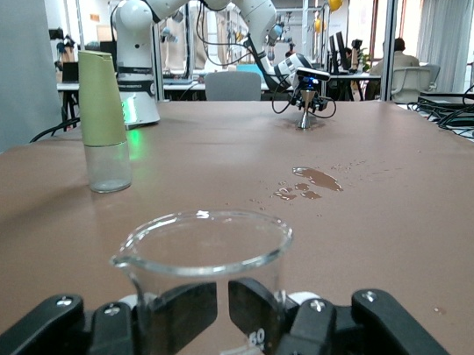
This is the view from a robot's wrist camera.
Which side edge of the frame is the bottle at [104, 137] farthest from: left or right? Right
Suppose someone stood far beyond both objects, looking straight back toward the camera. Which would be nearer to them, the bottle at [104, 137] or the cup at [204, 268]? The bottle
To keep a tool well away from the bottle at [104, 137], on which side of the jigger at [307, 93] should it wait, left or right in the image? Right
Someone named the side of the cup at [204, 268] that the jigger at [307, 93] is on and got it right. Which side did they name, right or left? Right
